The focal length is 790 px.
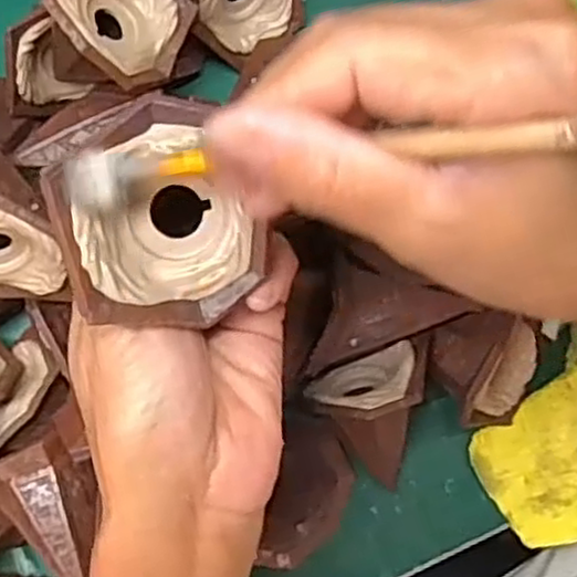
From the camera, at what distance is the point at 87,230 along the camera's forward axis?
0.216m

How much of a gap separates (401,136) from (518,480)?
26.2 centimetres

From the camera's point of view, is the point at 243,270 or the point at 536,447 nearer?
the point at 243,270

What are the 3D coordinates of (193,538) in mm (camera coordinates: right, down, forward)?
(-29, 75, 247)

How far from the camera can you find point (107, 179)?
0.678ft

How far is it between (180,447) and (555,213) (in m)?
0.125

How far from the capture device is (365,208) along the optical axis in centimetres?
17.3

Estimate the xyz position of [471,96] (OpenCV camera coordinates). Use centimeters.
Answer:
(3.8, -4.0, 16.0)

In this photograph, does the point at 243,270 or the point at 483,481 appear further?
the point at 483,481

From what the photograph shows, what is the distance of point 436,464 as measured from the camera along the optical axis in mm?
393

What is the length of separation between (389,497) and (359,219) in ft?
0.809

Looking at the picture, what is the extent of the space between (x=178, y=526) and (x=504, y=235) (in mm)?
133

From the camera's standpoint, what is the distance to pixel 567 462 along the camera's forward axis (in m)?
0.388

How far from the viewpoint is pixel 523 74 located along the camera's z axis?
0.157 m

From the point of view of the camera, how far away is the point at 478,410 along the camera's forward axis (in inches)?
14.53

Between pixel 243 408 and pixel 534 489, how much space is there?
0.638ft

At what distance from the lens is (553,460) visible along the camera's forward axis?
387 millimetres

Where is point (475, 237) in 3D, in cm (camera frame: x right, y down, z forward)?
(4.3, -1.2, 17.9)

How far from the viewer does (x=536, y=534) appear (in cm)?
39.0

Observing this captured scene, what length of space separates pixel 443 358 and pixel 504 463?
68mm
